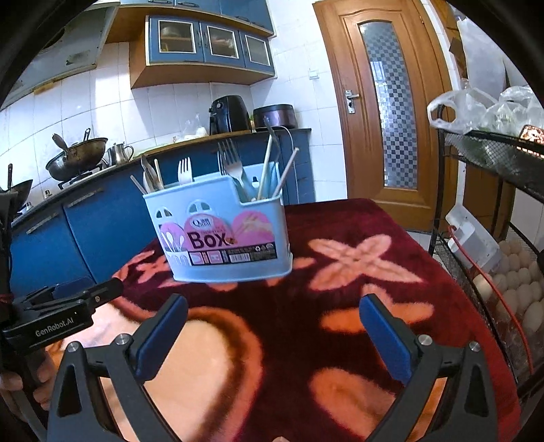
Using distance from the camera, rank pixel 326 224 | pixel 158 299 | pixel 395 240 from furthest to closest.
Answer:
1. pixel 326 224
2. pixel 395 240
3. pixel 158 299

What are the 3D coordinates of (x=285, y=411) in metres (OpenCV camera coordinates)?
(0.009, 0.123, 0.108)

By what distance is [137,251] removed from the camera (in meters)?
0.672

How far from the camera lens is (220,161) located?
264 mm

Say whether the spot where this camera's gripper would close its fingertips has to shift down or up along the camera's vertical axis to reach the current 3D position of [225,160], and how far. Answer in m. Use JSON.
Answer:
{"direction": "up", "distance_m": 0.137}

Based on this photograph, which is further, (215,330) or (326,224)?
(326,224)

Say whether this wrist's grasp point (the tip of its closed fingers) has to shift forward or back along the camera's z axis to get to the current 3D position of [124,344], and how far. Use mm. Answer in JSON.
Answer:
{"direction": "back", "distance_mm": 70}

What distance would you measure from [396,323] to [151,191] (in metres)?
0.312

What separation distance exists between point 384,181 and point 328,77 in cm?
88.5

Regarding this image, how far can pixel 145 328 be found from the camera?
73 mm

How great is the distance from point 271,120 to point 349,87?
2.045ft

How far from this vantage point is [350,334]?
159 mm

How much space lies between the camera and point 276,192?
24.6cm

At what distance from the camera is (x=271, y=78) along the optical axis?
4.638 ft

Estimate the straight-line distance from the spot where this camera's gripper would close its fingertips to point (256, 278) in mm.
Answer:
149

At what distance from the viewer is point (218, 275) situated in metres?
0.280

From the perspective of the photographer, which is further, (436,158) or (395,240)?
(436,158)

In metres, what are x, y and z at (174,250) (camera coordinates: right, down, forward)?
(-0.142, 0.021, 0.276)

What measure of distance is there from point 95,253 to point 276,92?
1.716 metres

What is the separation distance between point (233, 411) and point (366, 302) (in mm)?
123

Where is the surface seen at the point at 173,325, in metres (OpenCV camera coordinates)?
(-0.050, 0.045, 0.090)

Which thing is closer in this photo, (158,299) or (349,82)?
(158,299)

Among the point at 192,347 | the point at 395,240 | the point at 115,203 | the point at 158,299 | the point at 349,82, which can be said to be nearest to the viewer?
the point at 192,347

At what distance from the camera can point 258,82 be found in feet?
4.925

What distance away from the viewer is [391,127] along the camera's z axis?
110.7 centimetres

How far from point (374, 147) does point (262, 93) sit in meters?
1.077

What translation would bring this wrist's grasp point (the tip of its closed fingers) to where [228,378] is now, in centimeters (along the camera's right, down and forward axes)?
(-3.7, 8.0, 0.9)
